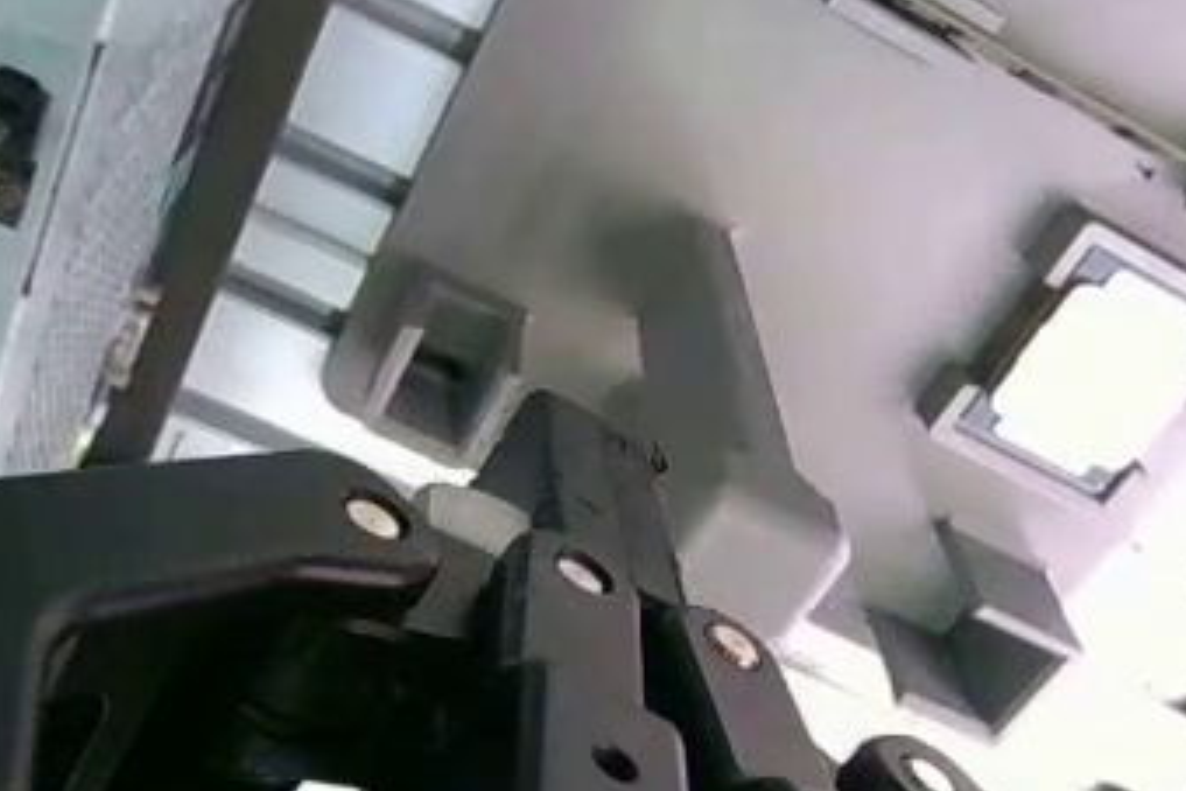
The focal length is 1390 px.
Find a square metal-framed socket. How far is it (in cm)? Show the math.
Position in the image: (1075, 393)
Edge pixels: (1004, 475), (1172, 260)
Size in the image = sqrt((1172 - 1004)^2 + (475 - 260)^2) = 273 px
Physical size: about 6.5 cm
Distance = focal length * physical size / size in the image = 1390 * 6.5 / 273 = 33.1 cm
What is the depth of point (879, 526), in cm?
38.6
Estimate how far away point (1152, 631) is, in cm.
40.9
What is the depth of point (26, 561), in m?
0.090
